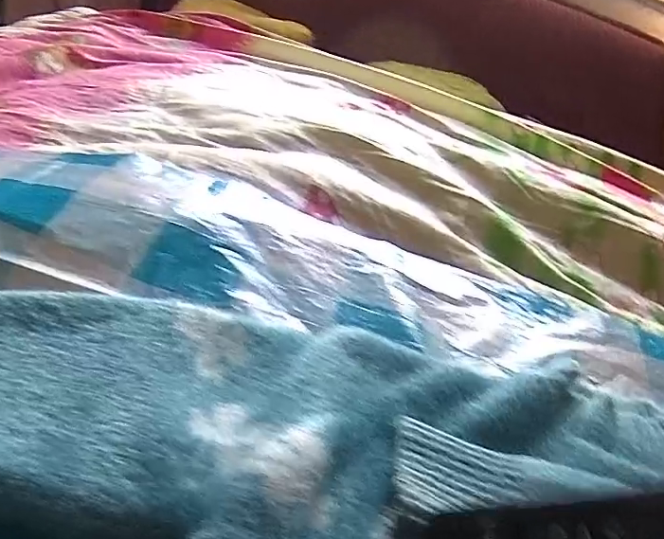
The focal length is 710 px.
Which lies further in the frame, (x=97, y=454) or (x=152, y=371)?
(x=152, y=371)

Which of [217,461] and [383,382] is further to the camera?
[383,382]

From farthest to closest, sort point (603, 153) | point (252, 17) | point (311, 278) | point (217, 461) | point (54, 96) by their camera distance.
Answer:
point (252, 17) > point (603, 153) > point (54, 96) > point (311, 278) > point (217, 461)

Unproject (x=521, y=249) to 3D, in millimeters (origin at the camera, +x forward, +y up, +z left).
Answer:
(595, 22, -161)

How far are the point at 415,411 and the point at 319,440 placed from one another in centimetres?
8.2

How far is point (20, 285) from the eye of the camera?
34.2cm

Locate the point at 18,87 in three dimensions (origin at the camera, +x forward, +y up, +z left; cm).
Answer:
(76.3, 23.1, 35.2)

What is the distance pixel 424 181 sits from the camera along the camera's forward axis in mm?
641

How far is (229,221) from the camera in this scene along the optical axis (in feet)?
1.470

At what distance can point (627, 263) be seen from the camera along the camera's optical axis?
63.6 centimetres

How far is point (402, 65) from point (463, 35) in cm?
23.6

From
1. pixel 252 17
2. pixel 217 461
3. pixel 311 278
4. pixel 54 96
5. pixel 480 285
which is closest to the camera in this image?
pixel 217 461

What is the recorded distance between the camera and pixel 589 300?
56.5 centimetres

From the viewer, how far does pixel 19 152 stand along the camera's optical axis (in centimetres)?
50.5

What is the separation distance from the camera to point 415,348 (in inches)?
16.22

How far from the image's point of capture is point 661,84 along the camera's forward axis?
1.950m

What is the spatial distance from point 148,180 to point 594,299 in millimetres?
361

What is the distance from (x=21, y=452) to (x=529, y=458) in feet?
0.743

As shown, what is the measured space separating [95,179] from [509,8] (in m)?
1.870

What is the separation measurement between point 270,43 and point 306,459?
1030 mm

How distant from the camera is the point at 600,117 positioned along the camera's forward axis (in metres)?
2.011

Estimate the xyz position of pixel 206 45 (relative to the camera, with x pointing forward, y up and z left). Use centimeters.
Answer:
(116.8, 39.1, 19.8)

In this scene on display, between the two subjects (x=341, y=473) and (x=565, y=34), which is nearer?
(x=341, y=473)
